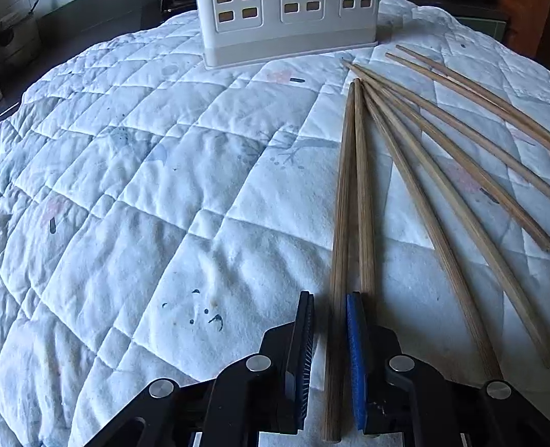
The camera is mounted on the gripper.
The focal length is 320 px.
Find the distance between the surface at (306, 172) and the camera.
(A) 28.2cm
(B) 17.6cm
B

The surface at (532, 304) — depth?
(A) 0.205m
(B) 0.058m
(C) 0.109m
C

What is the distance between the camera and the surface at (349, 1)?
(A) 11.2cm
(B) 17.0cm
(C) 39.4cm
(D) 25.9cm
D

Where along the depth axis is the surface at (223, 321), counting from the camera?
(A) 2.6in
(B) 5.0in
B

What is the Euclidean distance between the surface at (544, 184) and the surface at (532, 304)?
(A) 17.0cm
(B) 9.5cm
B

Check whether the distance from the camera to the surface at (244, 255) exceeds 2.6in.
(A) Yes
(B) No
A

